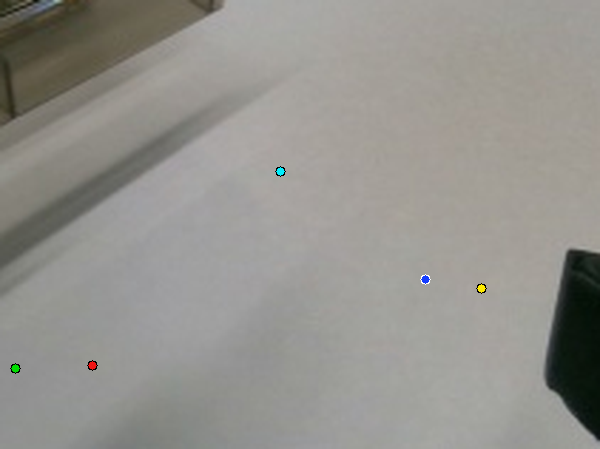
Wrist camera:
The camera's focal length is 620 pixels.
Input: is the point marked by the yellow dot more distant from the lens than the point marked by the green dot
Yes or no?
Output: yes
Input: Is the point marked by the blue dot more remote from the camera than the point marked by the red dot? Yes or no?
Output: yes
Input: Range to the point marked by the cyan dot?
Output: 20.0 centimetres
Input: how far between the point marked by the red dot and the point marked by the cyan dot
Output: 8.7 centimetres
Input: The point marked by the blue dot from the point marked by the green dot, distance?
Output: 11.5 centimetres
